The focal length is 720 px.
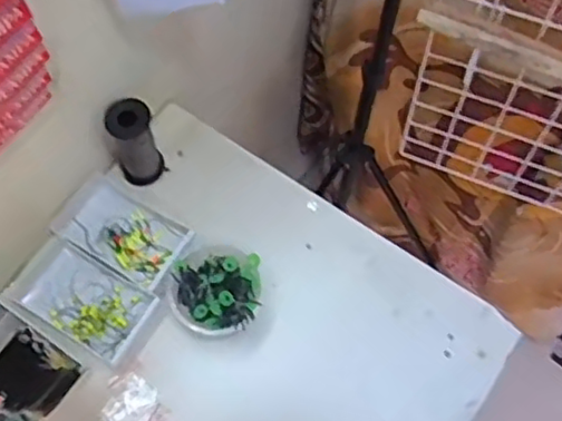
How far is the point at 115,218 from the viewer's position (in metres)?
0.819

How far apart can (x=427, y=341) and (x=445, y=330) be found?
0.077 ft

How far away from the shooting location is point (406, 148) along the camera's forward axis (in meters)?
1.152

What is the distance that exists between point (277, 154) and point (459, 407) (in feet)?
3.013

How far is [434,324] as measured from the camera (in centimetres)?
79.3

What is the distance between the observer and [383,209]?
141.3 centimetres

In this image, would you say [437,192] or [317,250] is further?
[437,192]

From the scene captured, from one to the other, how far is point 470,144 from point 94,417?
25.26 inches

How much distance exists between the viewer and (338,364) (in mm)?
776

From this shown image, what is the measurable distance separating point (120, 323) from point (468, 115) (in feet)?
1.760

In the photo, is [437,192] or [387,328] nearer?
[387,328]

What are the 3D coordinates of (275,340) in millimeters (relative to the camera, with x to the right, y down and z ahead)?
(-5, 140, 778)

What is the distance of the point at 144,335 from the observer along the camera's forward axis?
77.5 centimetres

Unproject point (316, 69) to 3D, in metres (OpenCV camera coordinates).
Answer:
(0.062, -0.248, 1.273)

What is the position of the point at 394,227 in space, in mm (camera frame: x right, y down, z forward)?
(224, 34, 1431)

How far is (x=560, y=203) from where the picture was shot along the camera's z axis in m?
1.093

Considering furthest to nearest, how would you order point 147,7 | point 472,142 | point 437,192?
point 437,192 > point 472,142 > point 147,7

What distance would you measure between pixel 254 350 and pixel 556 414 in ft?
3.039

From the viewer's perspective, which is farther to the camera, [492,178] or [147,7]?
[492,178]

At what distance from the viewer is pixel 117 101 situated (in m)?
0.763

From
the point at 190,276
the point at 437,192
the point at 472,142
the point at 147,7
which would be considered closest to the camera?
the point at 147,7

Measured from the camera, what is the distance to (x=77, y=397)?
752 millimetres

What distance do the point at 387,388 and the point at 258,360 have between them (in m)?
0.141
